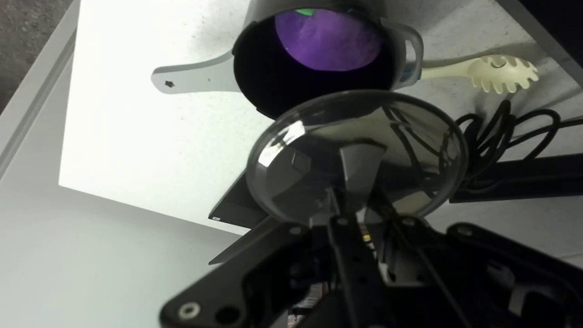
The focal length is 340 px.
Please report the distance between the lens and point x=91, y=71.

Approximately 0.360 m

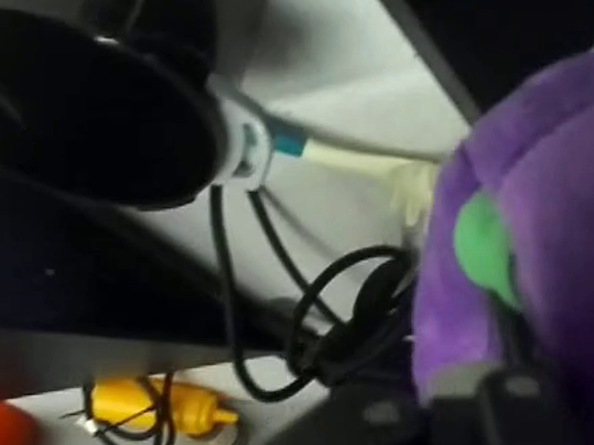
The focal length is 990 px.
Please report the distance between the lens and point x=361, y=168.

Approximately 0.473 m

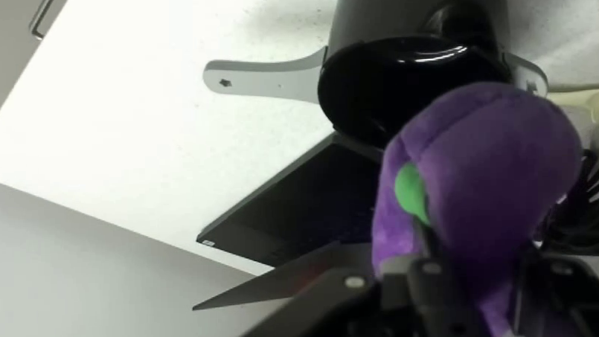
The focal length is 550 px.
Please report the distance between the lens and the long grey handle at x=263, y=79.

Approximately 0.332 m

